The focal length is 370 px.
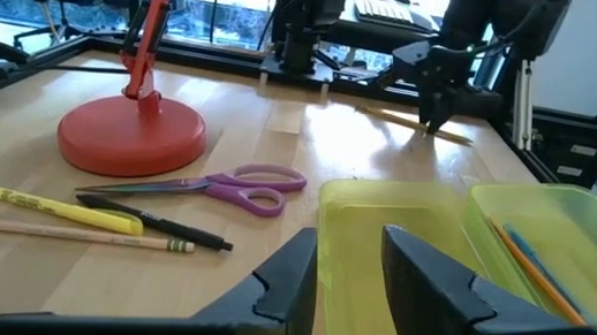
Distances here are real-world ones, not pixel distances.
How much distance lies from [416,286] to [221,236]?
10.12 inches

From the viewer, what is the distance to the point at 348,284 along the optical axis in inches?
11.38

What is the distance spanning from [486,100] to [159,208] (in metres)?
0.42

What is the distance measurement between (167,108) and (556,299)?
428 mm

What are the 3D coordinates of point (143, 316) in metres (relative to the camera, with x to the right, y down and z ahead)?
(-0.100, 0.096, 0.239)

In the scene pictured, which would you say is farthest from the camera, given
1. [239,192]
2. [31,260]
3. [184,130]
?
[184,130]

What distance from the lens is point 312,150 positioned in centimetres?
47.4

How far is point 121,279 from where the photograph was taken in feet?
0.85

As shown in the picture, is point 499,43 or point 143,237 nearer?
point 143,237

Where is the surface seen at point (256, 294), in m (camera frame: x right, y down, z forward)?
(-0.007, 0.022, 0.065)

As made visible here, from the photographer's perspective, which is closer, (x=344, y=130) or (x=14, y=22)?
(x=344, y=130)

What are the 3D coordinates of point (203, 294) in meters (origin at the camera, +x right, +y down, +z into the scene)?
(-0.067, 0.089, 0.261)

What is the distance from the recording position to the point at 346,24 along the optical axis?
36.86 inches

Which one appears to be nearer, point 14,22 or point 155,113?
point 155,113

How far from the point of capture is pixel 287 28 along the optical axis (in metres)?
0.62

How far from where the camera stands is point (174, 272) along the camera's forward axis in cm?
27.4

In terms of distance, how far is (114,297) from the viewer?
0.25 metres

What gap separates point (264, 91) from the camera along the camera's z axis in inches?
24.41

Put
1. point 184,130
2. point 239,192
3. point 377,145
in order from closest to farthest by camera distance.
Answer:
point 239,192 < point 184,130 < point 377,145

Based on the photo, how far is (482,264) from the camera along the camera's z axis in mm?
314

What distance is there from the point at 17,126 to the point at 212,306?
0.46 metres

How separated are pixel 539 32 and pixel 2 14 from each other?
3869 millimetres

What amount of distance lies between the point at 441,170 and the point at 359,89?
0.24m
